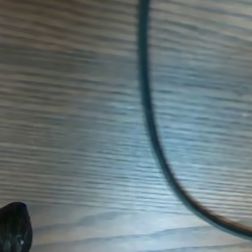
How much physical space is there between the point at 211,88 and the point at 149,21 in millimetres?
41

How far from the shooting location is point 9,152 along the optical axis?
0.18 m

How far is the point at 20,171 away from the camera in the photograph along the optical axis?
185mm

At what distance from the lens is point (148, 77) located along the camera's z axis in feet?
0.48

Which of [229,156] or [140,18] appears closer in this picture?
[140,18]

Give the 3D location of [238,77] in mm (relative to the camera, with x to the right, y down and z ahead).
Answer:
(50, -21, 143)

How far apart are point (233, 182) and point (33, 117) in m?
0.10

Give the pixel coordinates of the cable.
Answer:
(146, 72)

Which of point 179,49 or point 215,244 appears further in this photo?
point 215,244

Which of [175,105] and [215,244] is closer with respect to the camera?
[175,105]

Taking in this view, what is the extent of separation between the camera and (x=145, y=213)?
0.638 ft

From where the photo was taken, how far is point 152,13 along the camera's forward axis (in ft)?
0.43

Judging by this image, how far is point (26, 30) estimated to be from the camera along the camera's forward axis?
143 mm

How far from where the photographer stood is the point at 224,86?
0.478ft

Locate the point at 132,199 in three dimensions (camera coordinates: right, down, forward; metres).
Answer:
(0.005, 0.040, 0.189)

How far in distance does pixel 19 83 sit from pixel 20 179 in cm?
5.5

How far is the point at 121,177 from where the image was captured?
0.18 meters

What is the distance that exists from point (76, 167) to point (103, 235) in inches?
2.06
